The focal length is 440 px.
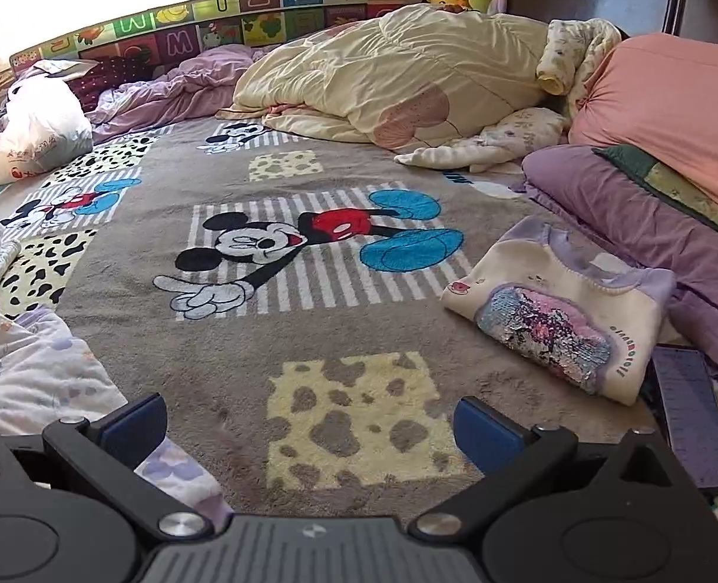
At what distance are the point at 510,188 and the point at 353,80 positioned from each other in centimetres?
42.0

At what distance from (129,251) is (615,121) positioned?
81.3 cm

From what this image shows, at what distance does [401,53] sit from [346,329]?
688 mm

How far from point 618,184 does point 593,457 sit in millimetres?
588

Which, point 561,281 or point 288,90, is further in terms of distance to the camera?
point 288,90

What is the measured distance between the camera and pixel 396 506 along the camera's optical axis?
0.275 m

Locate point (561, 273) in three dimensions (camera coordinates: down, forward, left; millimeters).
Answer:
(-19, 439, -219)

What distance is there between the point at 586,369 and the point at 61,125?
1323 millimetres

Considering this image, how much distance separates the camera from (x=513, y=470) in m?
0.074

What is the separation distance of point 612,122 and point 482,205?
312mm

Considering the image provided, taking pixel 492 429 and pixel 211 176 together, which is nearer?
pixel 492 429

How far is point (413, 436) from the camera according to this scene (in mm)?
324

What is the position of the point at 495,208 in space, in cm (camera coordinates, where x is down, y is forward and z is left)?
(-11.8, 60.6, -19.9)

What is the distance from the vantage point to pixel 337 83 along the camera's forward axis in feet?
2.868

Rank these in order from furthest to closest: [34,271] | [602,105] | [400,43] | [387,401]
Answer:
[400,43] → [602,105] → [34,271] → [387,401]

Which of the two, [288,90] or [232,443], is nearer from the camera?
[232,443]

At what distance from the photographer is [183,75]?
1.314m

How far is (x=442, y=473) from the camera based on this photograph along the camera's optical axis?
29.4cm

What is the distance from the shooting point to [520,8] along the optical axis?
1.134 m

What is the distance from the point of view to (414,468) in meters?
0.299

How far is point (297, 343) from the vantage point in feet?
1.364

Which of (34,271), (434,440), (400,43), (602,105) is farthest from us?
(400,43)

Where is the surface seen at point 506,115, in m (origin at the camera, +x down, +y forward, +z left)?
(-0.364, 0.831, -0.317)
